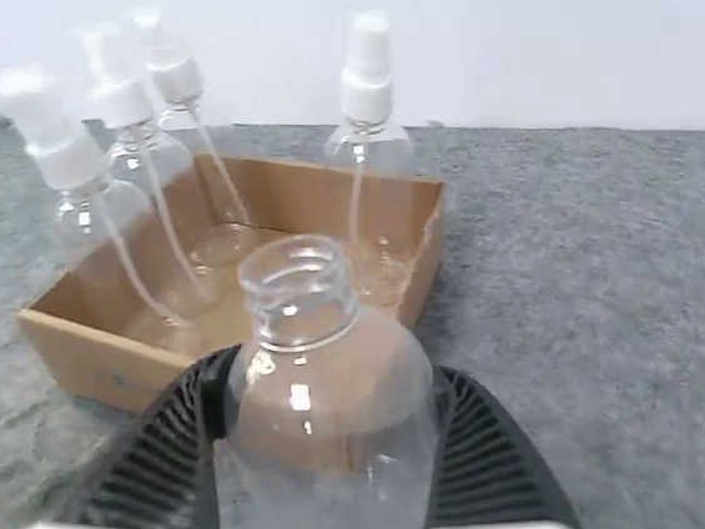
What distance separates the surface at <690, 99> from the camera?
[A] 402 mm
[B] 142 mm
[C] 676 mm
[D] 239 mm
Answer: A
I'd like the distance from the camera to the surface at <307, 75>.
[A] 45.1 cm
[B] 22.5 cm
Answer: A
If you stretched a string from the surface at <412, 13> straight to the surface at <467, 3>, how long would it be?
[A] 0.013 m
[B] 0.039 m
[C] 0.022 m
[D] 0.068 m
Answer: B
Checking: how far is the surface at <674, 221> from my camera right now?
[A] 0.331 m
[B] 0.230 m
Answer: A
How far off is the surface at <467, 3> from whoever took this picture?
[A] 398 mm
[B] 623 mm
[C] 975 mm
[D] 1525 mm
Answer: A
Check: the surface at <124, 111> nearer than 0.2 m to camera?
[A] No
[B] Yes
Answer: A
